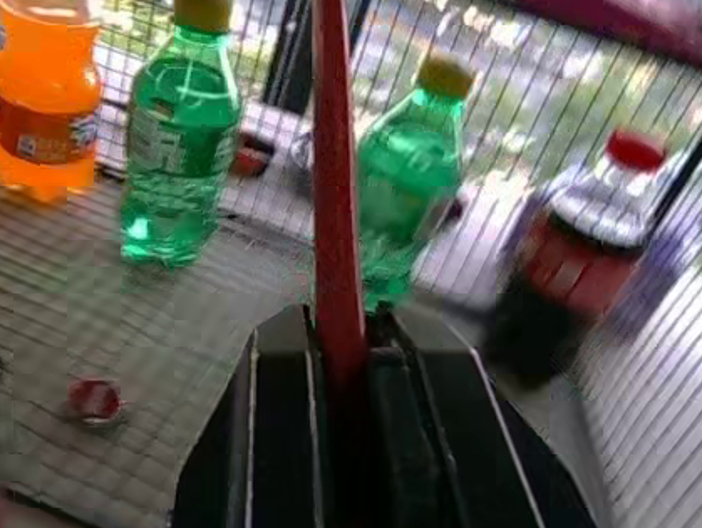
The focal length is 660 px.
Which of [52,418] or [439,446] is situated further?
[52,418]

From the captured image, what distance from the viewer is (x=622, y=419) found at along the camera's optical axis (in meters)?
0.41

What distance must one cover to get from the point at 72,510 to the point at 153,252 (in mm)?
157

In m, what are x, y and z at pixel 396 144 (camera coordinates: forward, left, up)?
(0.355, -0.024, 0.063)

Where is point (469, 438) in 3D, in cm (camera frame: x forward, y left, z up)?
(6.4, -1.1, -1.7)

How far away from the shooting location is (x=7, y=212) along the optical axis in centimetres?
37.4

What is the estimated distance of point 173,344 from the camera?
339 millimetres

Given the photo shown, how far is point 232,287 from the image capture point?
397 mm

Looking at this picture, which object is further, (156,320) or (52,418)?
(156,320)

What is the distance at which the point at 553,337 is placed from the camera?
15.40 inches

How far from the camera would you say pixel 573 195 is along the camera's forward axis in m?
0.38

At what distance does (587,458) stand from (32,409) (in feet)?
0.94

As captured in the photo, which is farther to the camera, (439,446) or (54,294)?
(54,294)

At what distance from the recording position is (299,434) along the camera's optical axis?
0.06 meters

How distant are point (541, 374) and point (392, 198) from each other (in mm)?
146

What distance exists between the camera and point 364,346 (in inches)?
3.05

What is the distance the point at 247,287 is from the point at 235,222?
2.64 inches

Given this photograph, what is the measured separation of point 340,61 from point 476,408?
0.05 metres

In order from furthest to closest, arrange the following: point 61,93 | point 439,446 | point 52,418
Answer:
point 61,93 → point 52,418 → point 439,446

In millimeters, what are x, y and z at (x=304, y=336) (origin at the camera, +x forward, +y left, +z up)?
(77, 6, -9)

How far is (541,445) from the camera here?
66 millimetres

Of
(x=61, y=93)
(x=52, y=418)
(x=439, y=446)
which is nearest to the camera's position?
(x=439, y=446)

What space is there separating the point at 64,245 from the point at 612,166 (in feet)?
1.01
